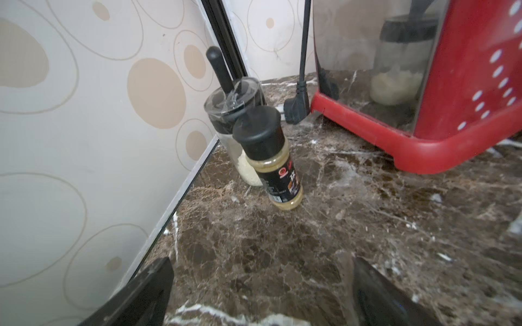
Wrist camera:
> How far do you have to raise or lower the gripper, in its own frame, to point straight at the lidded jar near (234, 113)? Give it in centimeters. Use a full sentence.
The up/down move of the end effector in its own frame that lines it up with the lidded jar near (234, 113) is 5.0 centimeters up.
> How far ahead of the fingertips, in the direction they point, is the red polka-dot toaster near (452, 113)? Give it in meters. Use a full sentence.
In the gripper's forward direction, the gap from the tips to the red polka-dot toaster near (452, 113) measures 0.072 meters.
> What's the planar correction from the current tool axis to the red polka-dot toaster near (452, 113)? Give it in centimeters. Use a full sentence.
To line the gripper up with the red polka-dot toaster near (452, 113) in its own frame, it should move 14.2 centimeters to the right and 5.8 centimeters up.
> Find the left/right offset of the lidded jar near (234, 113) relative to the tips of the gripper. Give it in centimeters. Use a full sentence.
In the left-right direction, the lidded jar near (234, 113) is displaced from the claw by 2.3 centimeters to the left.
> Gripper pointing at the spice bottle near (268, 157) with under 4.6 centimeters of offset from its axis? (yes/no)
Yes
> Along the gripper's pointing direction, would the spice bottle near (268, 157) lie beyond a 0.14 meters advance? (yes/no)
No
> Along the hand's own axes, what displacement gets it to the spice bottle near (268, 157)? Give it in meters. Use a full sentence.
Using the gripper's own axes, the move from the fingertips to the spice bottle near (268, 157) is 0.008 meters to the right, 0.023 meters up and 0.075 meters forward.
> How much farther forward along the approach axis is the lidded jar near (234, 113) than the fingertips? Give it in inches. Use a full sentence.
In the gripper's forward direction, the gap from the tips to the lidded jar near (234, 113) measures 4.2 inches.
